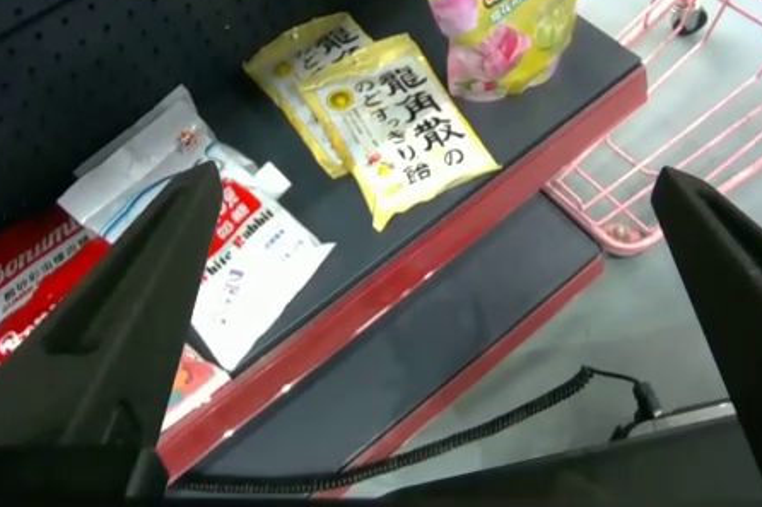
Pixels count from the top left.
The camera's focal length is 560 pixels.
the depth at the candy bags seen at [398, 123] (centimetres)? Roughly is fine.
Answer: Roughly 54 centimetres from the viewpoint.
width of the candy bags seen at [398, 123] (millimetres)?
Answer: Around 124 millimetres, I'd say.
